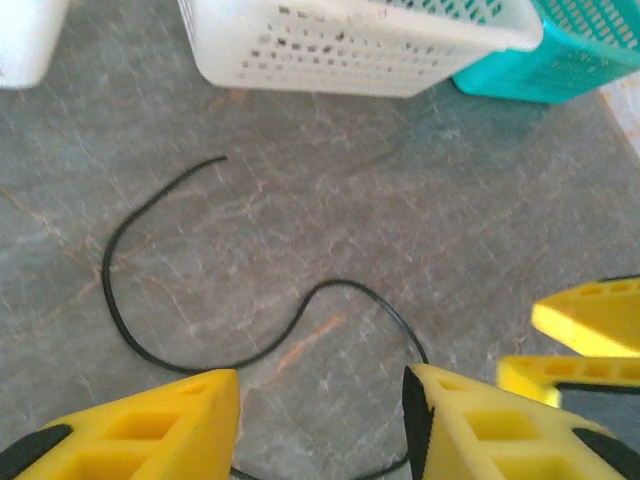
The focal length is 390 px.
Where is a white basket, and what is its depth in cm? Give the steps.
Pixel: (361, 47)
Endpoints: (192, 48), (534, 48)
Size in the image = 534 − 192 = 342 px
Physical size ≈ 22.6 cm
Depth = focal length × physical size / size in the image = 390 × 22.6 / 342 = 25.8 cm
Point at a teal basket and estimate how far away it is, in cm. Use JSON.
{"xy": [590, 49], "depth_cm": 31.4}
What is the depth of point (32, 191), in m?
0.19
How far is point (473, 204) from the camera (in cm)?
34.2
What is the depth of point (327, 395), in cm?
21.8
